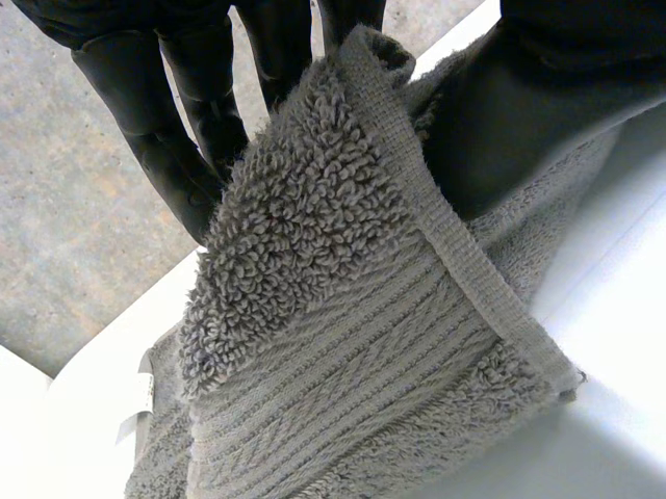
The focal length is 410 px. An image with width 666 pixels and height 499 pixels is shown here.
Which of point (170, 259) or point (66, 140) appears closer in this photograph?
point (66, 140)

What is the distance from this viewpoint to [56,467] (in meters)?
0.384

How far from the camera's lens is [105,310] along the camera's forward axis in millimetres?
609

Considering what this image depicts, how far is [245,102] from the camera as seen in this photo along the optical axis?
611 millimetres

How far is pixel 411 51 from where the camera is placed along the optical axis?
0.691 meters

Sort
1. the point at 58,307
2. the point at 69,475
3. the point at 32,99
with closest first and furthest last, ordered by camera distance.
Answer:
the point at 69,475
the point at 32,99
the point at 58,307

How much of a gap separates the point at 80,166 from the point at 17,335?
0.846ft

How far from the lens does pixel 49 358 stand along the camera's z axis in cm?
59.7

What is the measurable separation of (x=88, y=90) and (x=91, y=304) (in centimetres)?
30.0

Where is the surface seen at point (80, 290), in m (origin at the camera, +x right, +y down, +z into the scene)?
(-0.369, 0.055, 0.590)

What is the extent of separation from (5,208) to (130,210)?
14.9 cm

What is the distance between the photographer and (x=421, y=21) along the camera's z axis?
2.248ft

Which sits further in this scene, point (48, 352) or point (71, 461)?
point (48, 352)

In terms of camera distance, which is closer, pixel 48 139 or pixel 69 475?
pixel 69 475

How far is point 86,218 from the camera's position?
571mm

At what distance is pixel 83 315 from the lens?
60.0 centimetres

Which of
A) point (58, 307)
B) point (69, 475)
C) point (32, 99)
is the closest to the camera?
point (69, 475)

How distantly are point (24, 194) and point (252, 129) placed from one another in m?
0.319

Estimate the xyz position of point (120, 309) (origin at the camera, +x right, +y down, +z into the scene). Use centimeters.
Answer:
(-32.4, 8.6, 61.6)

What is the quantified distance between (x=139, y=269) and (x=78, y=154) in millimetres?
180

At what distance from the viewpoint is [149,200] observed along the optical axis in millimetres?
595

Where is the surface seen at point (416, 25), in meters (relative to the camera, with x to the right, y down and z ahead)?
(0.139, -0.384, 0.684)

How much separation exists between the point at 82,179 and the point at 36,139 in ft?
0.226
